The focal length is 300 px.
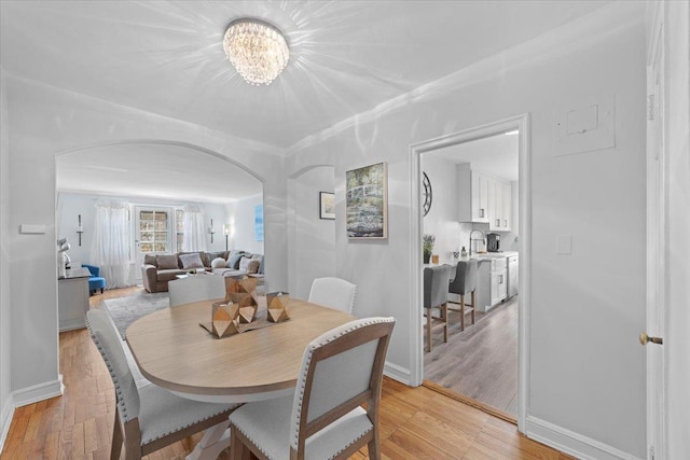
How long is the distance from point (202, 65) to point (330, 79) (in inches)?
35.2

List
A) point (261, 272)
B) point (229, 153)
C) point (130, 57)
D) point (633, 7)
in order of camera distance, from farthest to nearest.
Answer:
point (261, 272), point (229, 153), point (130, 57), point (633, 7)

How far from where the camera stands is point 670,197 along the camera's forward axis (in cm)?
79

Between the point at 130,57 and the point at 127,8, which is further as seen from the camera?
the point at 130,57

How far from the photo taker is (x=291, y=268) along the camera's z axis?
12.6 feet

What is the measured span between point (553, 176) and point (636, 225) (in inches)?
17.9

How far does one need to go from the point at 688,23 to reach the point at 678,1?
194 millimetres

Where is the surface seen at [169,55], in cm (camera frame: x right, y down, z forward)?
(-113, -113, 190)

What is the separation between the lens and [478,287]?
4.66 m

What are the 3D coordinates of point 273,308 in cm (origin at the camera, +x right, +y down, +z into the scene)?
(-42, 46, 174)

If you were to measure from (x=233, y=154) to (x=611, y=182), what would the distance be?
3.32m

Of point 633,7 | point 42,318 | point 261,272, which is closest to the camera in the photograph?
point 633,7

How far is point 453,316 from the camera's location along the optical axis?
171 inches

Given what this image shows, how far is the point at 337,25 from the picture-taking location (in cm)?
165

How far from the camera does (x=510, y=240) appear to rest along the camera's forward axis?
6.30 metres

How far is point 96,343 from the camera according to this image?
1144 millimetres

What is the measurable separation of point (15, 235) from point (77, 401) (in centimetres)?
132

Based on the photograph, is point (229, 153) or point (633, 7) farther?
point (229, 153)

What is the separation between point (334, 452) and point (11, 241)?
8.93ft

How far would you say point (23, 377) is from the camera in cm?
221

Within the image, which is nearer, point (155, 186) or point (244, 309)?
point (244, 309)

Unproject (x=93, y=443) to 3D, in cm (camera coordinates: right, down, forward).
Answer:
(-152, 129, 178)

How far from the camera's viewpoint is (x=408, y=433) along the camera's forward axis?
187 centimetres
